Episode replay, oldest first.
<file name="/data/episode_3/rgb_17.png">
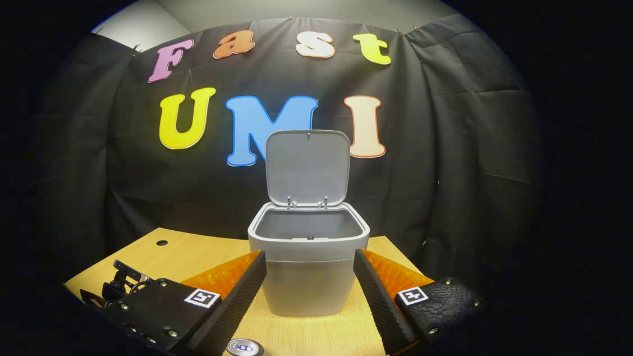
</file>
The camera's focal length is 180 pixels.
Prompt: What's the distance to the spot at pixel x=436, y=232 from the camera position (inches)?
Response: 27.4

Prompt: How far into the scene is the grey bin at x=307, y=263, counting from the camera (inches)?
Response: 9.8

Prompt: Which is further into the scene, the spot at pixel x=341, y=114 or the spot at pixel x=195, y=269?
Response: spot at pixel x=341, y=114

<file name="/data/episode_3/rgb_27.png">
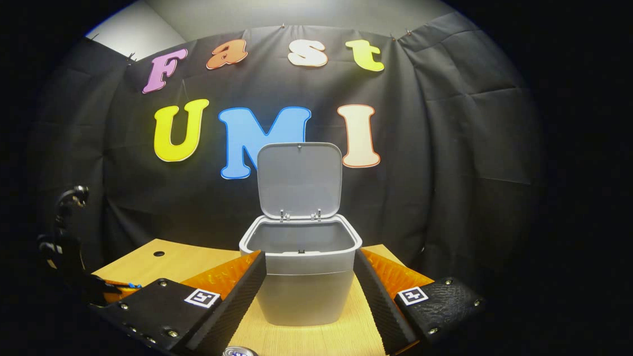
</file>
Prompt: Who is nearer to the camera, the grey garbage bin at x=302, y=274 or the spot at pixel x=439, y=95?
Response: grey garbage bin at x=302, y=274

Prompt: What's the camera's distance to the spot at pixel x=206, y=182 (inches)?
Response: 23.8

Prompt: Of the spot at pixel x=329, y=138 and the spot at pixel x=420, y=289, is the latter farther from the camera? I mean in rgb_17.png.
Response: Nope.

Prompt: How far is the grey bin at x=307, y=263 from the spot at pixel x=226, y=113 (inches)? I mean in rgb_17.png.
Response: 25.8

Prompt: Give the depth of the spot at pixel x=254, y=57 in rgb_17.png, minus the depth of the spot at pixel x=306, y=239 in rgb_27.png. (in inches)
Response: 5.6

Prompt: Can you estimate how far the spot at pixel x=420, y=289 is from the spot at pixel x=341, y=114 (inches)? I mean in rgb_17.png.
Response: 27.0

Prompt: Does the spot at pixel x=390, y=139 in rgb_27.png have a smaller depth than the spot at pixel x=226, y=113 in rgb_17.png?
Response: Nope.

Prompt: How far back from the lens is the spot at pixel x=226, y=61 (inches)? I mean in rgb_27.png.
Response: 22.8

